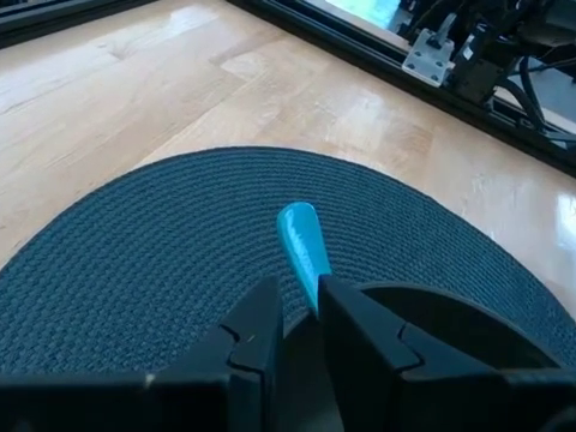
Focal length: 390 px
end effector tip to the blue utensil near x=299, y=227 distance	2.4 cm
